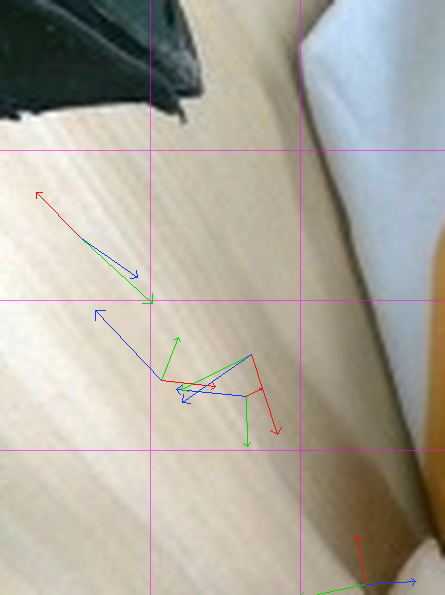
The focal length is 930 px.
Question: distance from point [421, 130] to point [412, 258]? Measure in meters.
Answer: Around 0.026 metres

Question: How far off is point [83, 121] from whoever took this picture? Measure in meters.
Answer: Around 0.161 metres

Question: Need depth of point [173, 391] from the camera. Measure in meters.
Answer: Around 0.179 metres

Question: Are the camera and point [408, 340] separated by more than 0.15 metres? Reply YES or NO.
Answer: YES

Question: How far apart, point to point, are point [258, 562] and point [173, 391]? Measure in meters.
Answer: Around 0.047 metres

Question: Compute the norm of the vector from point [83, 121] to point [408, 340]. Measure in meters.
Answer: Around 0.081 metres

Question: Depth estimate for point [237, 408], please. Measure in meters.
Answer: Around 0.190 metres

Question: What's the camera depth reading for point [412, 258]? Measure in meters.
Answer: Around 0.184 metres

